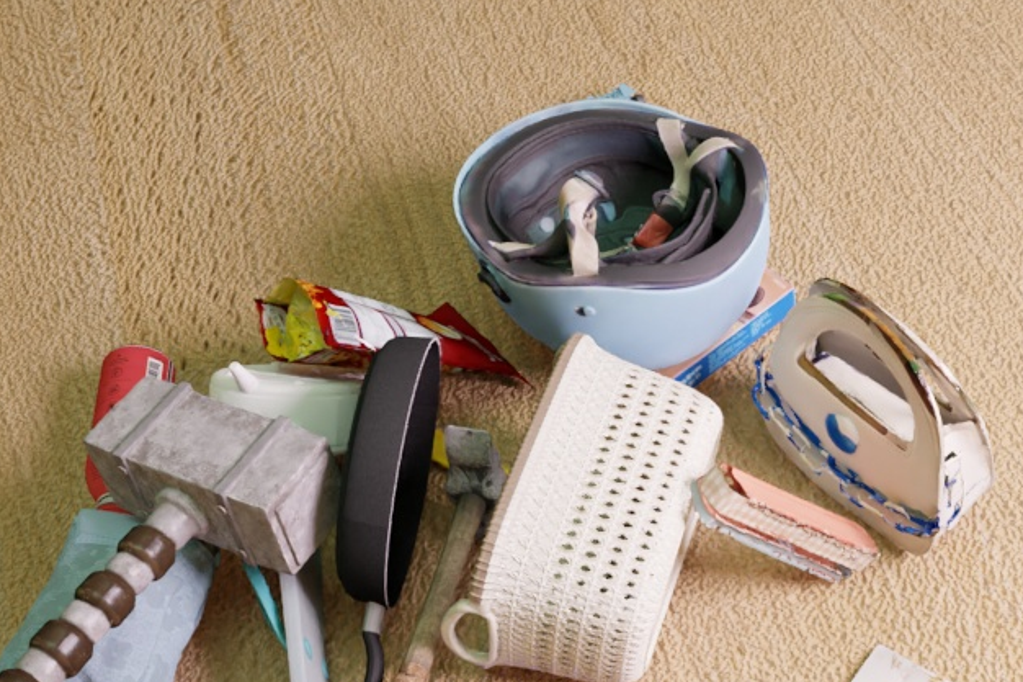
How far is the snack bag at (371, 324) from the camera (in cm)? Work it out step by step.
Opposite edges: (260, 333), (506, 357)
Actual size: about 20.2 cm
Size in the image = sqrt((506 - 260)^2 + (357 - 333)^2) = 247 px
Focal length: about 1500 px
Distance = focal length * actual size / size in the image = 1500 * 20.2 / 247 = 122.7 cm
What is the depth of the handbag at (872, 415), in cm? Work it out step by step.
Opposite edges: (779, 327), (972, 506)
Actual size: about 19.3 cm
Size in the image = sqrt((972 - 779)^2 + (506 - 327)^2) = 263 px
Distance = focal length * actual size / size in the image = 1500 * 19.3 / 263 = 110.1 cm
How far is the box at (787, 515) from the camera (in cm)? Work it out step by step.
Opposite edges: (695, 485), (869, 565)
Actual size: about 13.6 cm
Size in the image = sqrt((869 - 695)^2 + (565 - 485)^2) = 192 px
Distance = focal length * actual size / size in the image = 1500 * 13.6 / 192 = 106.2 cm
